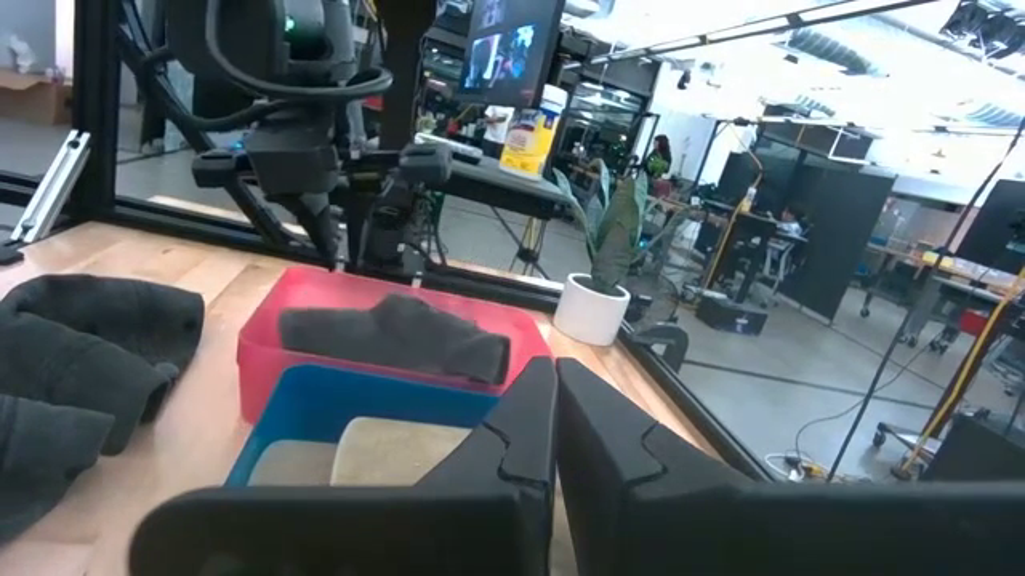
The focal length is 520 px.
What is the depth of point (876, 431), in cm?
305.7
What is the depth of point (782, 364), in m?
3.664
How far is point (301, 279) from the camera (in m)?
0.490
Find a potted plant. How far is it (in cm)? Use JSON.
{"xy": [596, 298], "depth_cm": 71.3}
